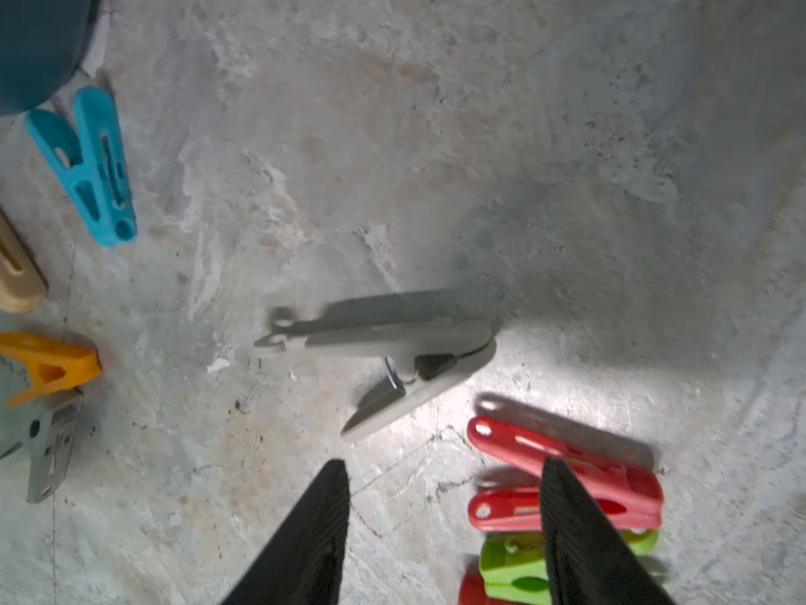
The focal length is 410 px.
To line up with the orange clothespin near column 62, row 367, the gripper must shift left.
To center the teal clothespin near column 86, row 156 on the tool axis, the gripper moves 0.116 m to the left and 0.054 m up.
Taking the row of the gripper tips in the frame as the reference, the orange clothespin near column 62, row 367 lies above it.
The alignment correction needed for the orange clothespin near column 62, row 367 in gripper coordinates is 0.147 m to the left and 0.021 m down.
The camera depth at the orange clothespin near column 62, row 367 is 0.160 m.
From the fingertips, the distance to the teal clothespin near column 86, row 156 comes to 0.146 m.
